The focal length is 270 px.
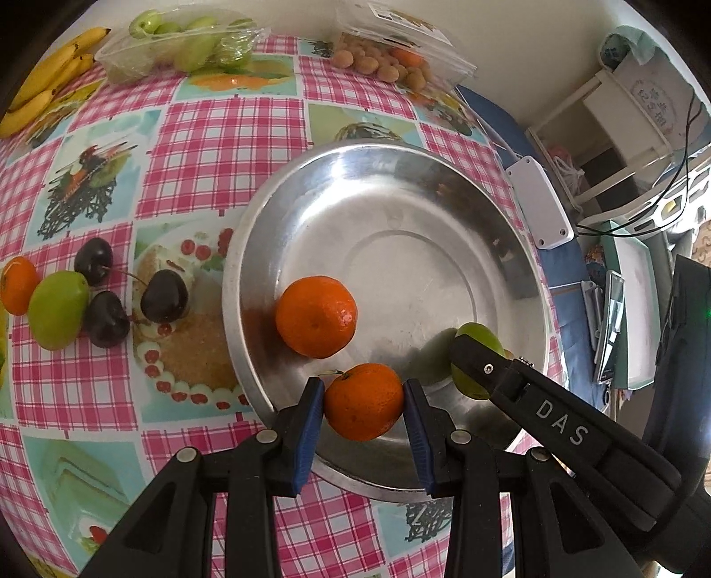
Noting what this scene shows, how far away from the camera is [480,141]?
274 mm

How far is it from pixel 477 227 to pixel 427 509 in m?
0.222

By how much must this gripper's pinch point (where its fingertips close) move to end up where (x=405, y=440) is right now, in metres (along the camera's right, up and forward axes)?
(0.028, -0.043, 0.023)

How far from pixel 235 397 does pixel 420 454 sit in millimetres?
96

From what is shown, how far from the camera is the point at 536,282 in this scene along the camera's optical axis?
0.194 metres

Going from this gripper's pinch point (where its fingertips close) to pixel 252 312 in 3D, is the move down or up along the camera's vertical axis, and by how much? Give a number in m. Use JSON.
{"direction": "up", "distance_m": 0.035}

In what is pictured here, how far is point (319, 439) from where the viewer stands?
0.120 m

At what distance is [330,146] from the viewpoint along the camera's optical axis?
0.143 meters

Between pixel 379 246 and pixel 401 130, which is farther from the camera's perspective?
pixel 401 130

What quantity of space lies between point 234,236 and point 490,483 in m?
0.133

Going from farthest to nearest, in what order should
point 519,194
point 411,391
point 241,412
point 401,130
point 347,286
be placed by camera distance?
point 519,194, point 401,130, point 347,286, point 241,412, point 411,391

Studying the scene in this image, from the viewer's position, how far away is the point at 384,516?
13.6 cm

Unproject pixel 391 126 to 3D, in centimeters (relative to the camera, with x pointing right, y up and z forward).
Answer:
(3.0, 17.8, 21.6)

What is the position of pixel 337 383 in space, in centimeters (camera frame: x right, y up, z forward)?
(-0.9, -2.8, 10.6)

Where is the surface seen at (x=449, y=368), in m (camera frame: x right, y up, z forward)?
(0.062, -0.038, 0.179)

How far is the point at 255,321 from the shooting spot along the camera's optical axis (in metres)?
0.118

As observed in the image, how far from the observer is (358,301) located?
165 mm

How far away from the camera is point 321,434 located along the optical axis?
12.4 centimetres

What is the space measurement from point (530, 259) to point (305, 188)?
186 millimetres

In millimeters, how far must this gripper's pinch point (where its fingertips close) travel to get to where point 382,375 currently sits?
26

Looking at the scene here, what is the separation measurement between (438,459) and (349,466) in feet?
0.206

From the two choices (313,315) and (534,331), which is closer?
(313,315)

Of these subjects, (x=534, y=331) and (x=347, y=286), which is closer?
(x=347, y=286)

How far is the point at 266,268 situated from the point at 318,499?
13.0 centimetres

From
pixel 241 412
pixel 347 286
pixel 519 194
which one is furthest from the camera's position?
pixel 519 194

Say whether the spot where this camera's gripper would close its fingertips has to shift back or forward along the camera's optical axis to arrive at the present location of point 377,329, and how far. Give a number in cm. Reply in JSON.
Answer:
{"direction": "forward", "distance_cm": 3.5}

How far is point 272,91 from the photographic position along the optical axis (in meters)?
0.174
